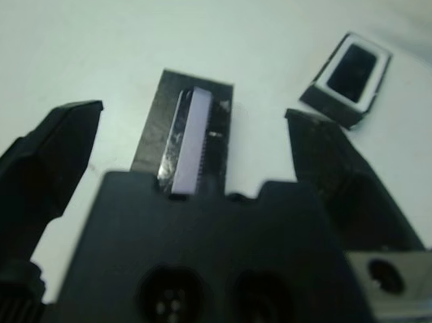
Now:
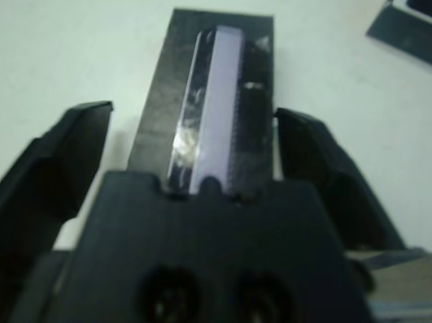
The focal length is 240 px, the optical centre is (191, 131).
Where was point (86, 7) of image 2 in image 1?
[89, 49]
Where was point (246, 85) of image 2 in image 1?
[211, 134]
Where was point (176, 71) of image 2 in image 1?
[163, 118]
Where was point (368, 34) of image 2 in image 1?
[300, 99]
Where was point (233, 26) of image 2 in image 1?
[205, 89]
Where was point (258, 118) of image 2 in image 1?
[217, 159]
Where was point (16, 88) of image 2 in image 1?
[25, 112]
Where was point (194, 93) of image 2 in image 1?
[175, 136]
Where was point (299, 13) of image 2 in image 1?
[255, 78]
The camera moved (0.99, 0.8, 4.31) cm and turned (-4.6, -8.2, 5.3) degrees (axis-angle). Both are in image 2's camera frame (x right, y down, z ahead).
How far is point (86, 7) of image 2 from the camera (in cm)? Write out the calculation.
Same point in image 1: (89, 49)
Lens distortion: small
With the camera's turn undone = (89, 49) rotated by (4.6, 8.2, -5.3) degrees = (117, 40)
Disparity in y = 40 − 7 = 33 px
Pixels from centre = 40 − 131 = -91 px
Depth = (focal length × move down − pixels from centre × move ahead) ÷ disparity = (240 × 0.8 − (-91) × 4.31) ÷ 33 = (192 − (-392.21)) ÷ 33 = 584.21 ÷ 33 = 17.7 cm
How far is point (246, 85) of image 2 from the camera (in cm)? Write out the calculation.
Same point in image 1: (211, 134)
Lens distortion: small
With the camera's turn undone = (211, 134) rotated by (4.6, 8.2, -5.3) degrees = (246, 111)
Disparity in y = 111 − 85 = 26 px
Pixels from centre = 111 − 131 = -20 px
Depth = (focal length × move down − pixels from centre × move ahead) ÷ disparity = (240 × 0.8 − (-20) × 4.31) ÷ 26 = (192 − (-86.2)) ÷ 26 = 278.2 ÷ 26 = 10.7 cm
